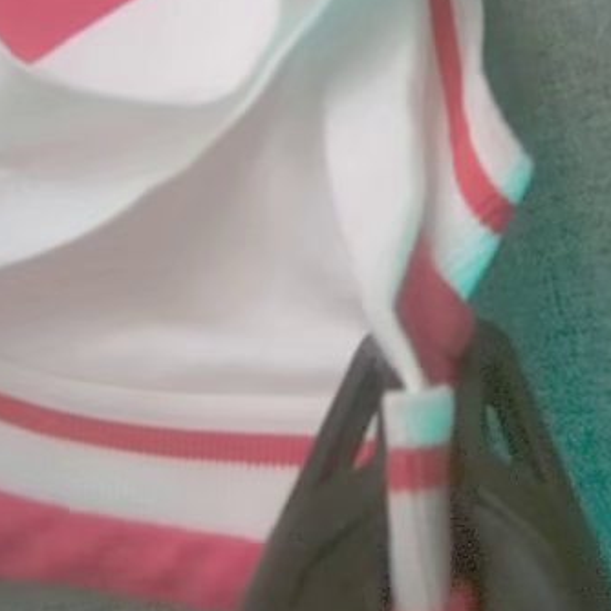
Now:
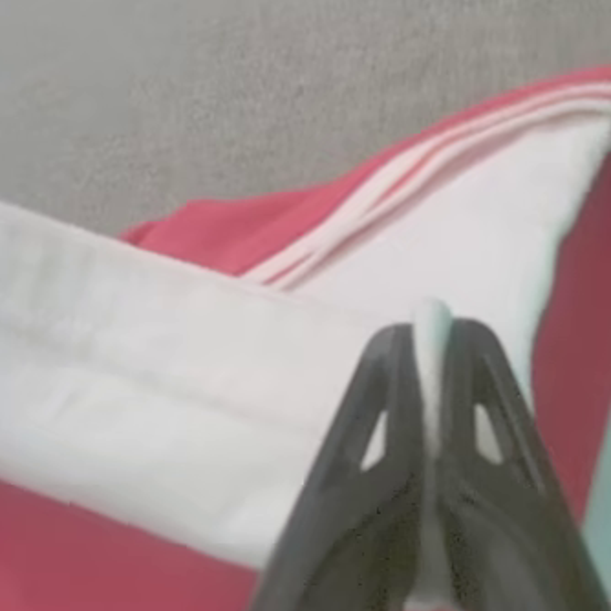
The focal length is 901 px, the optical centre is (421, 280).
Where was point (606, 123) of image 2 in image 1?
out of view
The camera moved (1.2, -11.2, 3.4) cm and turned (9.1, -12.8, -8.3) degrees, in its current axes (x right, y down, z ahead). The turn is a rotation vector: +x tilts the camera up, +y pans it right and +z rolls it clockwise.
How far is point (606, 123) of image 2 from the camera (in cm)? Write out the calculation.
In image 1: out of view, so can't triangulate
Estimated depth ~ 15.1 cm
